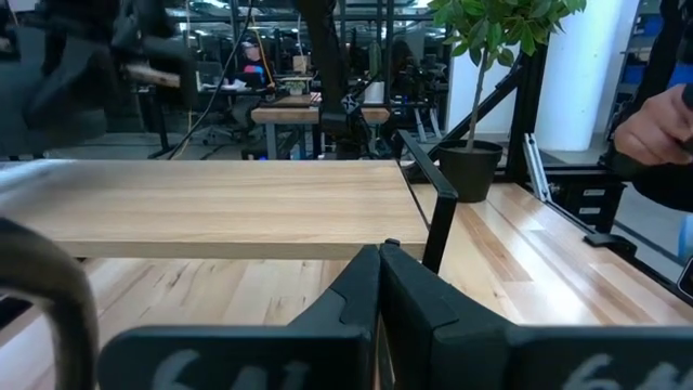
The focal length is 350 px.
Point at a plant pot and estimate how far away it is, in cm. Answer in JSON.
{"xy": [468, 168], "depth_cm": 62.1}
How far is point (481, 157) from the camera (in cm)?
61.2
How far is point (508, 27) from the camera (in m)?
0.52
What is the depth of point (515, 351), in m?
0.03
